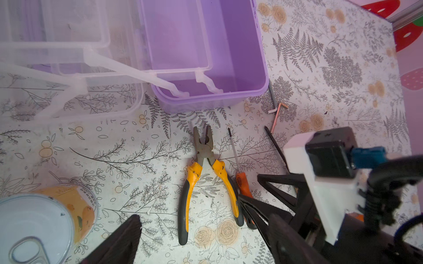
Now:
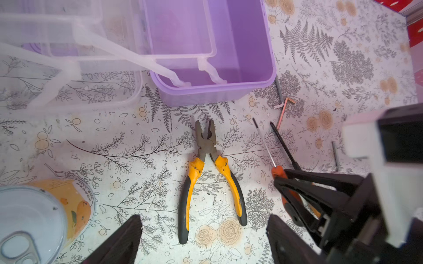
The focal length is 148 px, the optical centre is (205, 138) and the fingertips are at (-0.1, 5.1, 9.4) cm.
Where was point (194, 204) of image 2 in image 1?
[193, 206]
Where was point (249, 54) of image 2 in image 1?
[243, 63]
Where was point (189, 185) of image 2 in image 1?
[188, 189]
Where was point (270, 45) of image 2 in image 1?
[263, 53]
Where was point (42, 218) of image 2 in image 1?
[50, 224]
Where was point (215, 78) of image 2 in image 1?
[212, 88]
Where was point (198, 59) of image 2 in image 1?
[196, 72]
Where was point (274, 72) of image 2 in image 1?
[267, 80]
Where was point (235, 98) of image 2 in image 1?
[231, 104]
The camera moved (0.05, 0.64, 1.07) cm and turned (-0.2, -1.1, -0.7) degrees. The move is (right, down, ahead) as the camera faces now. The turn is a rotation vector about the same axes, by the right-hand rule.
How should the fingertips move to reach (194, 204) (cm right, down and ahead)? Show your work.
Same point in image 1: (193, 206)
Lens distortion: small
Corrected for the turn = (193, 206) rotated by (0.2, 1.1, 0.7) degrees = (195, 205)
Parallax in x = 195 − 194 = 1 px, too small to triangulate
Estimated depth ≈ 22.0 cm
Right of the camera ≈ -1.6 cm
Down from the camera ≈ 9.2 cm
Offset = (right, down, depth) − fingertips = (-1.6, 9.2, 22.0) − (-0.1, 5.1, 9.4) = (-1.5, 4.1, 12.6) cm
Would closing now pinch that exact spot? no
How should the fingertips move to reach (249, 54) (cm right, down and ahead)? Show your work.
Same point in image 1: (243, 63)
Lens distortion: small
Corrected for the turn = (243, 63) rotated by (0.2, 1.1, 0.7) degrees = (247, 62)
Parallax in y = 62 − 54 = 8 px, too small to triangulate
Estimated depth ≈ 23.2 cm
Right of the camera ≈ 6.9 cm
Down from the camera ≈ -12.3 cm
Offset = (right, down, depth) − fingertips = (6.9, -12.3, 23.2) − (-0.1, 5.1, 9.4) = (7.0, -17.4, 13.8) cm
Would closing now pinch that exact spot? no
